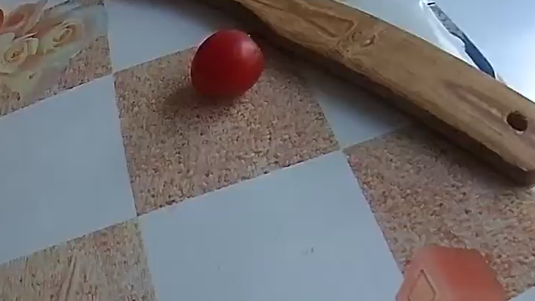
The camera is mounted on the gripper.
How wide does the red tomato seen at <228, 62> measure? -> 23 millimeters
